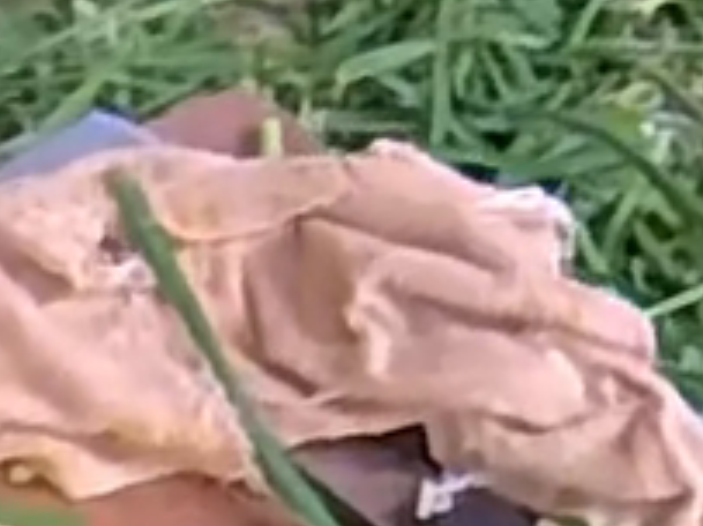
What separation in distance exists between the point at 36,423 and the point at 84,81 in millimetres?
657

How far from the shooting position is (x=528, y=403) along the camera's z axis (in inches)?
23.95

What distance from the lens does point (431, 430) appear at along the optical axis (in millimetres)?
603

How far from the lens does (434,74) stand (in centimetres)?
119.2

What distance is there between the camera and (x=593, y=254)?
42.61 inches

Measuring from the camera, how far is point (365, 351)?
608 millimetres

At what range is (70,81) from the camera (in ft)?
4.187

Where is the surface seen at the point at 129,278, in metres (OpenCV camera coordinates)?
(-0.065, 0.005, 0.625)

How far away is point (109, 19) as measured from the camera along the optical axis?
1.334m

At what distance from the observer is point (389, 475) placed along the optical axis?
60.5 cm

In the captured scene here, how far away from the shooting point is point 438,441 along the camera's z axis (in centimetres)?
60.5

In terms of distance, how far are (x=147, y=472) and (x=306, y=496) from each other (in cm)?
4.6

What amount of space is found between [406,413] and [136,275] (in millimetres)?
89

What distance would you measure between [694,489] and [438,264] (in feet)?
0.306

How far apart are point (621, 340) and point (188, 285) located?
127 millimetres

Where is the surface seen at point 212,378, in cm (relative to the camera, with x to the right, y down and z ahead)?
(-4.0, 3.3, 61.4)

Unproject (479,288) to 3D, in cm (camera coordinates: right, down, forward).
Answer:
(3.5, 0.7, 60.0)
